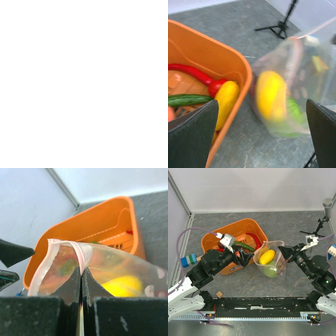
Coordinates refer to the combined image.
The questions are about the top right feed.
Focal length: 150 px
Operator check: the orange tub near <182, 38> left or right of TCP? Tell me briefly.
With respect to the fingers, the orange tub near <182, 38> is located on the left.
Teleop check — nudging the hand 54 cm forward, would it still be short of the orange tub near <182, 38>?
no
